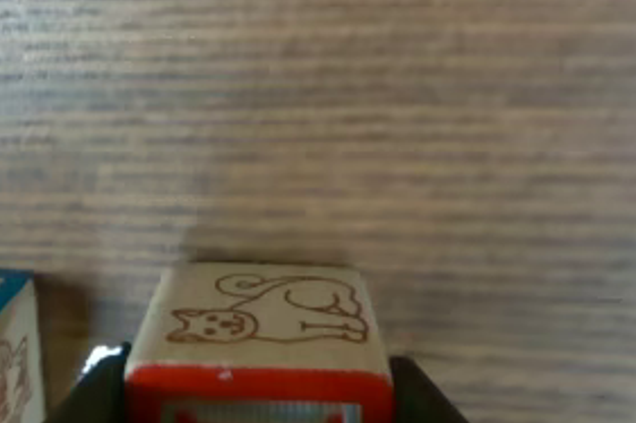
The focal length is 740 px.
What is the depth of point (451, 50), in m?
0.098
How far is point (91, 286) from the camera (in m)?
0.117
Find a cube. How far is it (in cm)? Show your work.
Pixel: (256, 376)
Edges: (127, 396), (392, 396)
Size in the image = 392 - 127 = 265 px
Physical size: about 2.9 cm
Depth = focal length * physical size / size in the image = 740 * 2.9 / 265 = 8.1 cm
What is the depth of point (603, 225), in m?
0.101
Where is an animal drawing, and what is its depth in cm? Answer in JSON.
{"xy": [293, 308], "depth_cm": 9.6}
